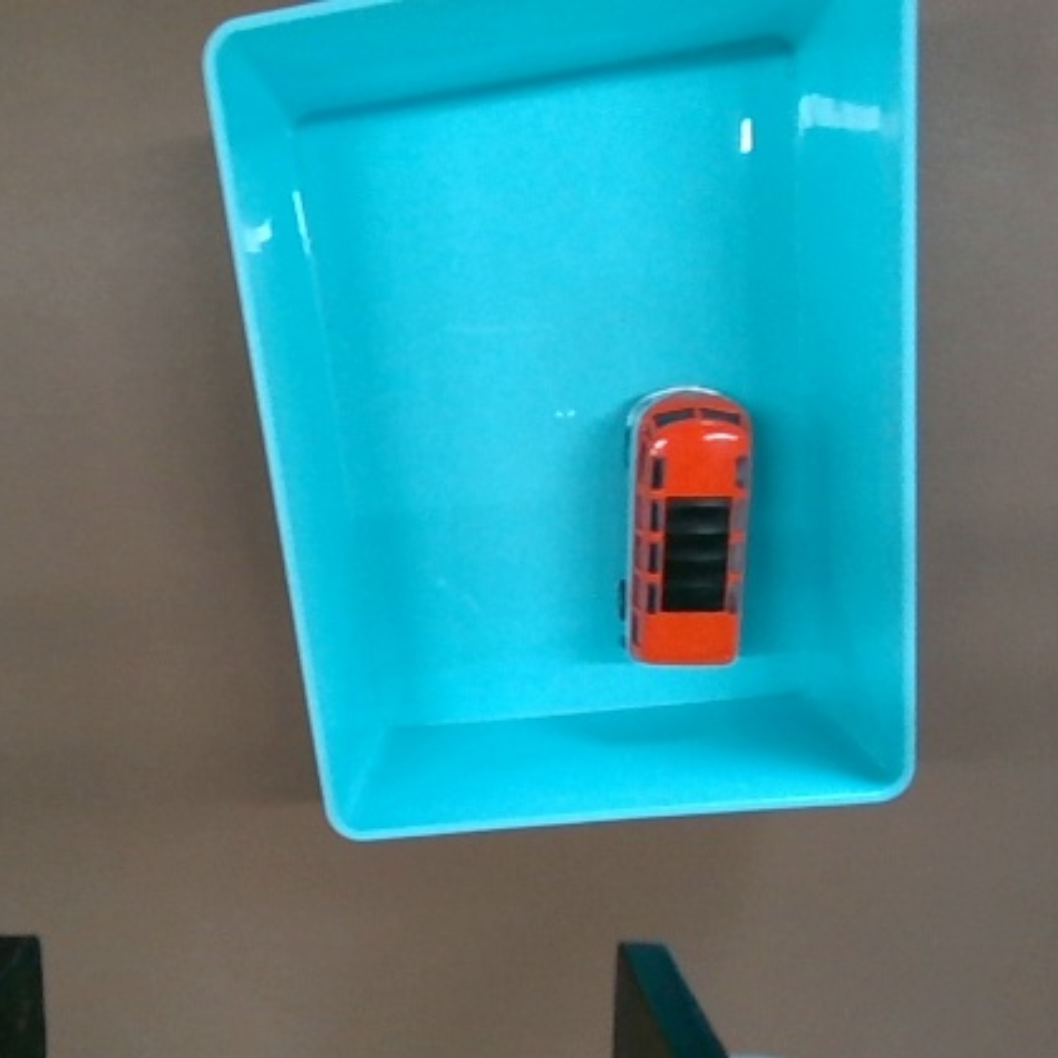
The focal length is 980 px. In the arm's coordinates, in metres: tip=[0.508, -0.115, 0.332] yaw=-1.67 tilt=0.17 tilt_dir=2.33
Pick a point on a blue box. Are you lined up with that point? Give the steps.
Blue box: at (515, 215)
Spot straight below the gripper: (446, 567)
Gap right in the image ≈ 0.032 m
Gap up in the image ≈ 0.164 m
Image right, in the arm's axes = (cos(yaw), sin(yaw)) = (cos(-1.67), sin(-1.67)) = (-0.099, -0.995)
Image up, in the arm's axes = (-sin(yaw), cos(yaw)) = (0.995, -0.099)
Move = gap right × image right + gap up × image up = 0.032 × (-0.099, -0.995) + 0.164 × (0.995, -0.099) = (0.160, -0.048) m
Goal = tip + move = (0.508, -0.115) + (0.160, -0.048) = (0.668, -0.163) m
Length of the move = √(0.160² + (-0.048)²) = 0.167 m
Lined up (within 0.02 m)? 0.167 ≥ 0.02, so no
